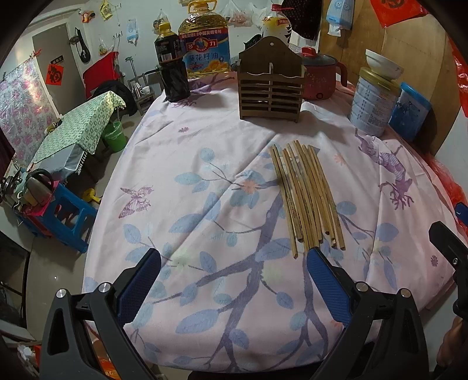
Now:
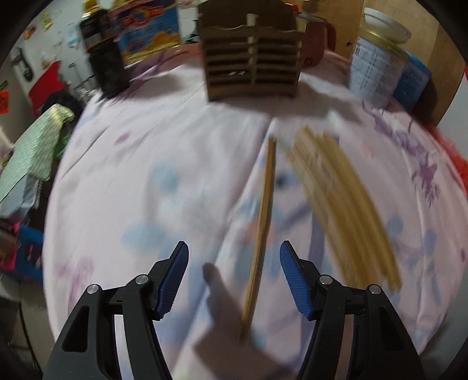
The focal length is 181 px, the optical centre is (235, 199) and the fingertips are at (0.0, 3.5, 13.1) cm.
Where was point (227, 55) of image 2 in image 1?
[253, 90]
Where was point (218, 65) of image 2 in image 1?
[248, 96]
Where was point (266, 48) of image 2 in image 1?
[278, 88]
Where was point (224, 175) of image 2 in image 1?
[239, 158]
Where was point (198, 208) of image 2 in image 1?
[221, 171]
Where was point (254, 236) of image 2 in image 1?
[245, 187]
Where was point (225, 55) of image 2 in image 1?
[252, 90]
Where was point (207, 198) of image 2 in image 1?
[227, 167]
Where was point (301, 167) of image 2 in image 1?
[284, 160]
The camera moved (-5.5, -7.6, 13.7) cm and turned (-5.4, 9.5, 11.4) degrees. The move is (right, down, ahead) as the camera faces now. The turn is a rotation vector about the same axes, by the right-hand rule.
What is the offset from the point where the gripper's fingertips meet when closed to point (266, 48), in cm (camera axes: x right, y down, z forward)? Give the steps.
Match in image 1: (278, 88)
Lens distortion: too large to triangulate
Depth by eye ~ 17.4 cm
Right of the camera ~ 4.2 cm
Down from the camera ~ -20.1 cm
Offset = (right, down, depth) - fingertips = (4.2, -20.1, 17.4) - (0.0, 3.5, 13.1) = (4.2, -23.6, 4.3) cm
Is that point where the fingertips would close? no
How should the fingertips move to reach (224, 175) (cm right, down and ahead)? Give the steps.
Match in image 1: (239, 158)
Lens distortion: small
Corrected for the turn = (239, 158) rotated by (5.4, -9.5, -11.4) degrees = (198, 142)
Shift in y = 142 - 175 = -33 px
Pixels from centre = 142 - 199 = -57 px
Depth = (focal length * move down - pixels from centre * move ahead) / shift = (181 * (-7.6) - (-57) * 13.7) / (-33) = (-1375.6 - (-780.9)) / (-33) = -594.7 / (-33) = 18.0 cm
Right of the camera = (x - centre x) * depth / focal length = (224 - 235) * 18.0 / 181 = -1.1 cm
Down from the camera = (y - centre y) * depth / focal length = (175 - 199) * 18.0 / 181 = -2.4 cm
Offset = (right, down, depth) - fingertips = (-1.1, -2.4, 18.0) - (0.0, 3.5, 13.1) = (-1.1, -5.9, 4.9) cm
Is that point where the fingertips would close? no
